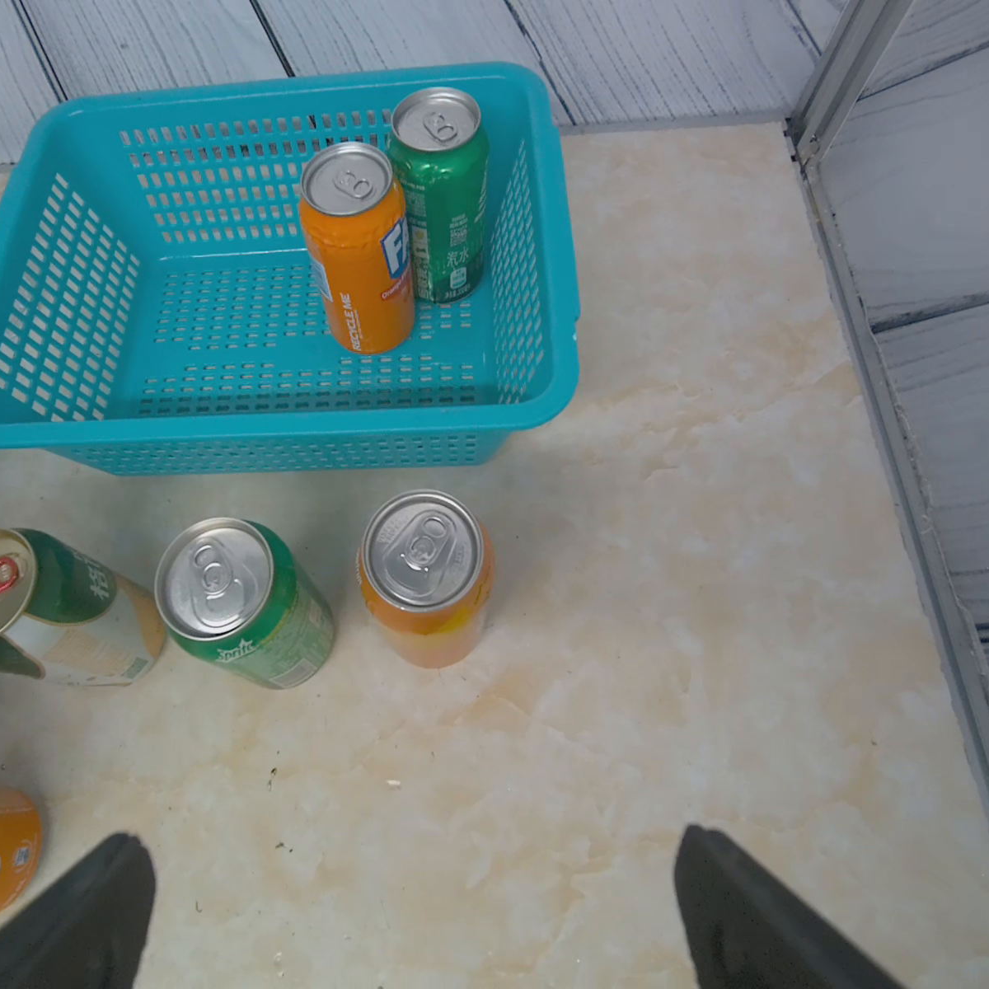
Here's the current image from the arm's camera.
If the camera pans steadily, which direction, right or left, makes the teal basket @ (143, 352) drop out of view soonest?
Right.

If a printed copy of the photo were rotated by 180 degrees twice, where would the teal basket @ (143, 352) be, right or left?
Left.

